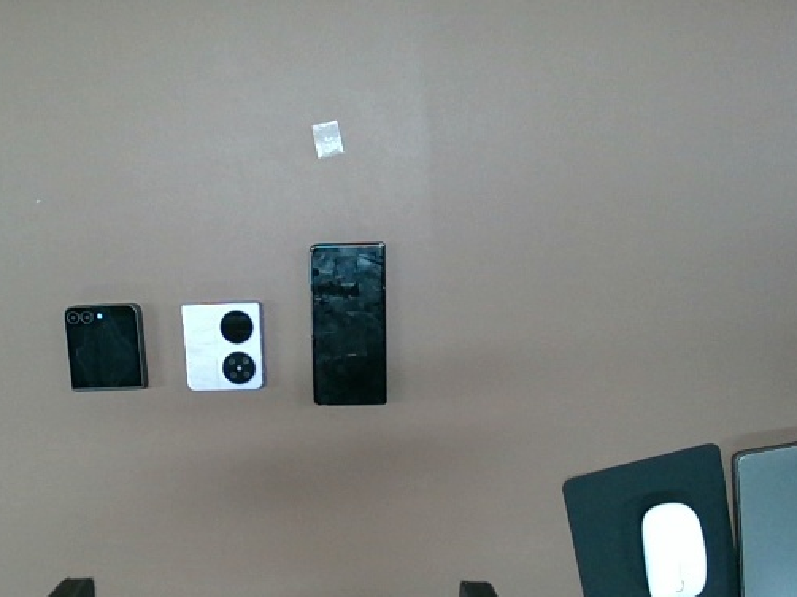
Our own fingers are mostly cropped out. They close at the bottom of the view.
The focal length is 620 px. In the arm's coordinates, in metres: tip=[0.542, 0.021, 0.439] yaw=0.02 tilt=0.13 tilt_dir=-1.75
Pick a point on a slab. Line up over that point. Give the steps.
Slab: at (350, 323)
Going straight down, the gripper lands at: (318, 328)
Error right in the picture ≈ 0.030 m
Error up in the picture ≈ 0.004 m
Picture right, in the arm's axes = (cos(yaw), sin(yaw)) = (cos(0.02), sin(0.02)) = (1.000, 0.020)
Picture up, in the arm's axes = (-sin(yaw), cos(yaw)) = (-0.020, 1.000)
Move = error right × picture right + error up × picture up = 0.030 × (1.000, 0.020) + 0.004 × (-0.020, 1.000) = (0.030, 0.005) m
Target = tip + move = (0.542, 0.021) + (0.030, 0.005) = (0.572, 0.026) m
Length of the move = √(0.030² + 0.005²) = 0.030 m
Lined up already (within 0.02 m)? 0.030 ≥ 0.02, so no
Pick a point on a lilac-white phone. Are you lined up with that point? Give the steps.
Lilac-white phone: at (224, 346)
Going straight down, the gripper lands at: (318, 328)
Error right in the picture ≈ -0.091 m
Error up in the picture ≈ -0.016 m
Picture right, in the arm's axes = (cos(yaw), sin(yaw)) = (cos(0.02), sin(0.02)) = (1.000, 0.020)
Picture up, in the arm's axes = (-sin(yaw), cos(yaw)) = (-0.020, 1.000)
Move = error right × picture right + error up × picture up = -0.091 × (1.000, 0.020) + (-0.016) × (-0.020, 1.000) = (-0.091, -0.018) m
Target = tip + move = (0.542, 0.021) + (-0.091, -0.018) = (0.451, 0.003) m
Length of the move = √((-0.091)² + (-0.018)²) = 0.093 m
Lined up (within 0.02 m)? 0.093 ≥ 0.02, so no
